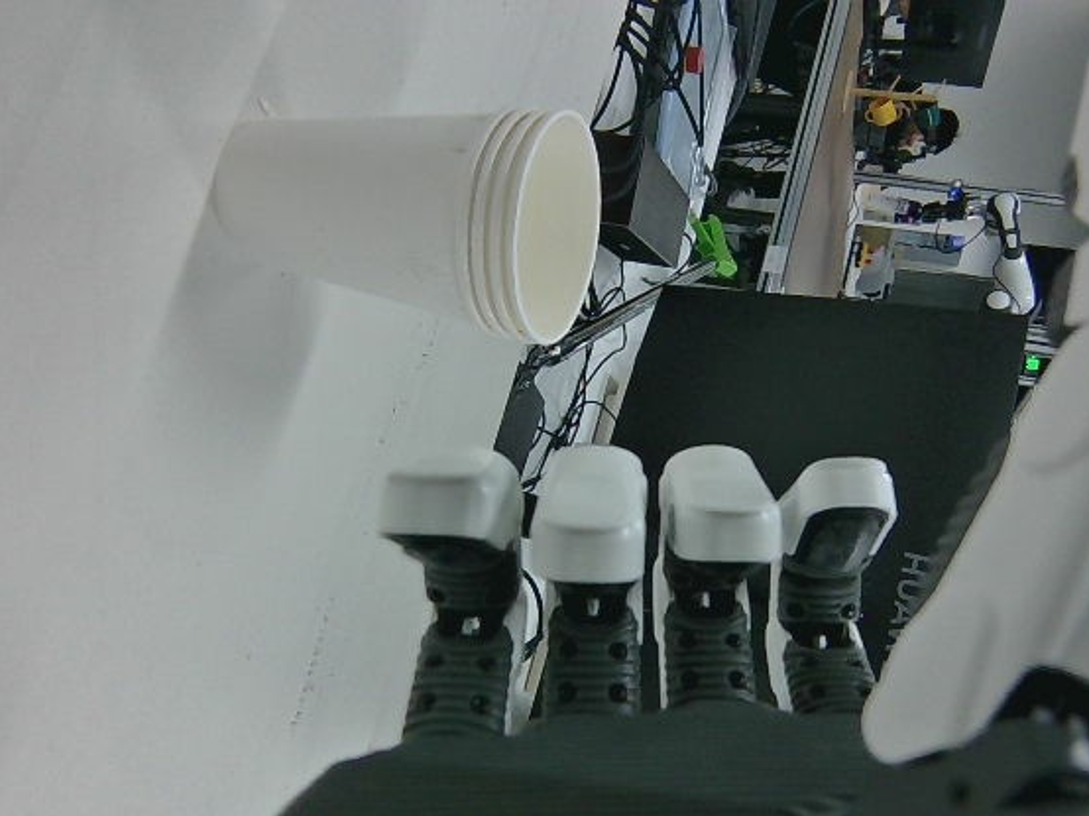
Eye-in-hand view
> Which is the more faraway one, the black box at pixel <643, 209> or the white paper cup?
black box
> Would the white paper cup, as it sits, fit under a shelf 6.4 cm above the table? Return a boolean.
False
